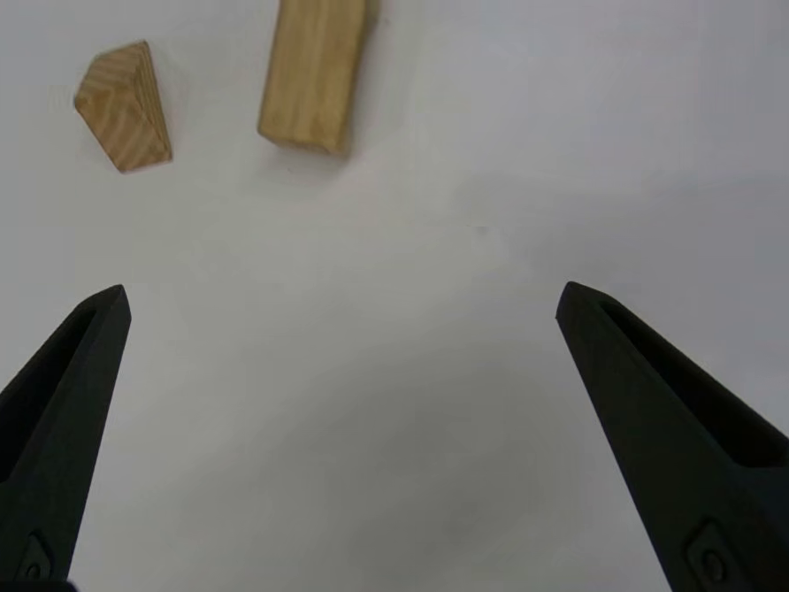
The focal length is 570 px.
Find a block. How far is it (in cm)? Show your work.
Location: (118, 96)
Endpoints: (106, 52), (132, 170)
Apparent size = √((132 - 106)² + (170 - 52)²) = 121 px
Actual size ≈ 4.6 cm
Depth = focal length · actual size / apparent size = 570 · 4.6 / 121 = 21.7 cm
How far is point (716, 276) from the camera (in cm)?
19.8
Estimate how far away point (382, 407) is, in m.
0.230
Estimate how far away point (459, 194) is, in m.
0.211
